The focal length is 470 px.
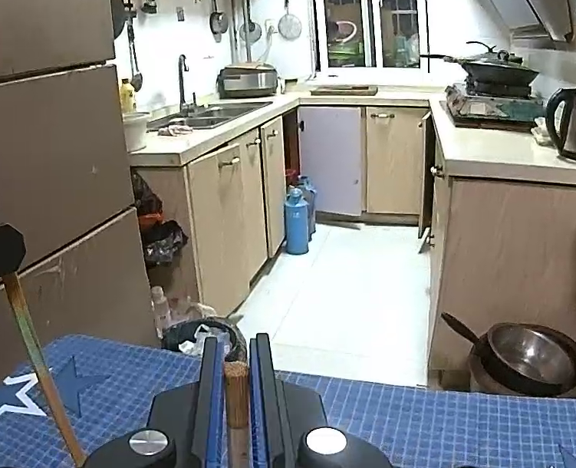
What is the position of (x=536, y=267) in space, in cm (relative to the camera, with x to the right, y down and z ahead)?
(73.7, 10.0, 126.0)

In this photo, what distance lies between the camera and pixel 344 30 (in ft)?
9.87

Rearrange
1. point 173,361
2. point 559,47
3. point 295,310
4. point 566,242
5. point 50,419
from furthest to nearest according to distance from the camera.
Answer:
1. point 295,310
2. point 559,47
3. point 566,242
4. point 173,361
5. point 50,419

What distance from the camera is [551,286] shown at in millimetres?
1271

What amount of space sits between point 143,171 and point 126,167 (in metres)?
0.47

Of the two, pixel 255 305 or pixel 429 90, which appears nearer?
pixel 255 305

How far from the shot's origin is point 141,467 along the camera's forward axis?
0.07 meters

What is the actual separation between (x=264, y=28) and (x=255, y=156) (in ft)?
4.59

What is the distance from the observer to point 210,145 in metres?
1.64

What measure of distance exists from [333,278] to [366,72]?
4.933 ft

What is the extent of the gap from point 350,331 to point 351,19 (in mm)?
2145

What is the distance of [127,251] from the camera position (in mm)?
1069

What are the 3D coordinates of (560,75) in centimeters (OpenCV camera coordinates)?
(112.2, -62.4, 161.6)

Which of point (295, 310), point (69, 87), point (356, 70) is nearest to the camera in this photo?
point (69, 87)

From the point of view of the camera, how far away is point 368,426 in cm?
47.3

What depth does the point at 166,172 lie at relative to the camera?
4.824ft

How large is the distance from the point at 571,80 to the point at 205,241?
1512 mm

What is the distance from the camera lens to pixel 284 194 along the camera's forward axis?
8.301 feet

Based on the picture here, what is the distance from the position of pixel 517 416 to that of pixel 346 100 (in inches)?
93.99

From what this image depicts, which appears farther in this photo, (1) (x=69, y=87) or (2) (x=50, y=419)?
(1) (x=69, y=87)

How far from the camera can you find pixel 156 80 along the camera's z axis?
2.17m

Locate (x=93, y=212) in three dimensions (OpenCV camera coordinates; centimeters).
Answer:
(-41.0, -4.4, 94.2)

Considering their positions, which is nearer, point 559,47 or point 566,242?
point 566,242
